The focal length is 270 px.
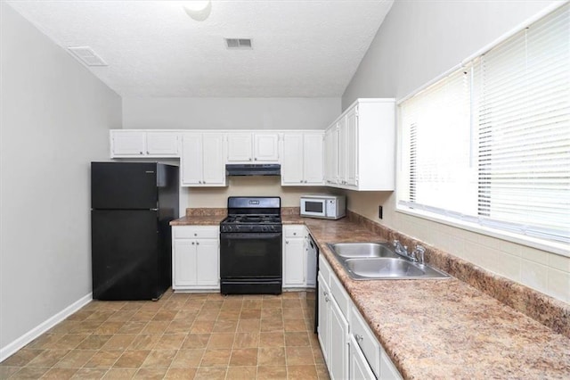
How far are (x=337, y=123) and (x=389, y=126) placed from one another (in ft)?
2.67

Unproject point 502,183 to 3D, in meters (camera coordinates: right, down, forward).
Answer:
(0.98, -0.03, 1.23)

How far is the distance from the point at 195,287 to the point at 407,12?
3595 mm

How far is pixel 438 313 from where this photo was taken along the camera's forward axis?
42.3 inches

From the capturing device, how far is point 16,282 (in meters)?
2.30

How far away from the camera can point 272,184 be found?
4.15 meters

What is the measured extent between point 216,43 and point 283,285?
289 centimetres

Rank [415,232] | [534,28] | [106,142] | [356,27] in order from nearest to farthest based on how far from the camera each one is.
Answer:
[534,28] → [415,232] → [356,27] → [106,142]

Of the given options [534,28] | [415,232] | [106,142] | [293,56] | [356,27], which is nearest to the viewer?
[534,28]

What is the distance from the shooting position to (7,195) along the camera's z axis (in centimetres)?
222

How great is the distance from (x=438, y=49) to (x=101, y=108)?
12.5 ft

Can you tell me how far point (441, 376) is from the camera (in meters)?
0.72

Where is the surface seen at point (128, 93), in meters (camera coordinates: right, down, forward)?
(-2.24, -1.39, 3.91)

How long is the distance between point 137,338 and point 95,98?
9.34 feet

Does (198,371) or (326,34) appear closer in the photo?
(198,371)

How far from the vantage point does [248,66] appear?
3195 mm

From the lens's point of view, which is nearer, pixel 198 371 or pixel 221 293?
pixel 198 371

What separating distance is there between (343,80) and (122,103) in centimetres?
322

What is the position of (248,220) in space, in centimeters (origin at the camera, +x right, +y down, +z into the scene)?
(-49, 41, 368)

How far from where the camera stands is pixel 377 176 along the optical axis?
2.27m

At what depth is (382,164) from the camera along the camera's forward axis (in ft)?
7.43

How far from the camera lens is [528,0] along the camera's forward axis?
40.9 inches

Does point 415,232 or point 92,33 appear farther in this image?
point 92,33
